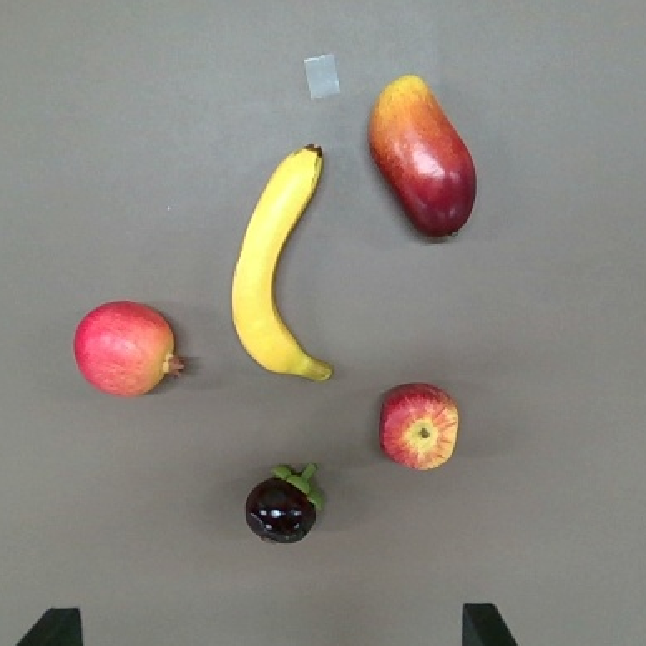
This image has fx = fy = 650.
Sweeping your eyes across the image from left to right, which do you reach first, the banana or the apple? -> The banana.
Told to pick the object farther left in the photo, which should the robot choose: the banana or the apple? -> The banana.
